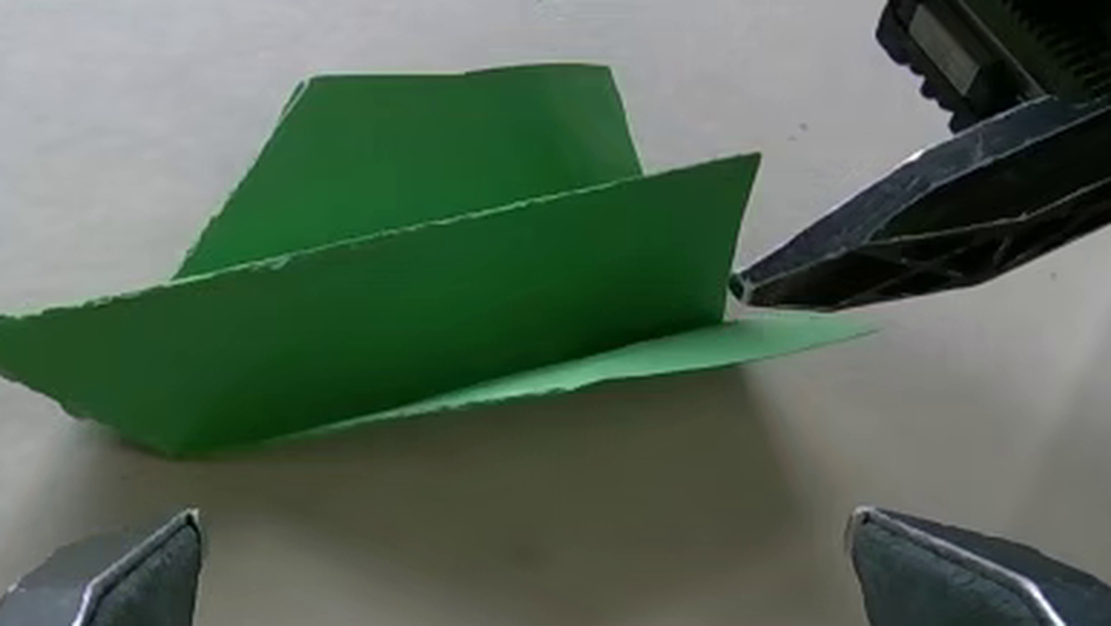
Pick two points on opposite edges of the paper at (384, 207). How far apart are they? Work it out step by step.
True span ≈ 5.7 cm
Opposite edges: (363, 79), (418, 411)
Span in pixels = sqrt((418 - 363)^2 + (411 - 79)^2) = 337 px
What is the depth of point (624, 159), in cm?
21.3
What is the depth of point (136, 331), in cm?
14.9
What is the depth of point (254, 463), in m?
0.175
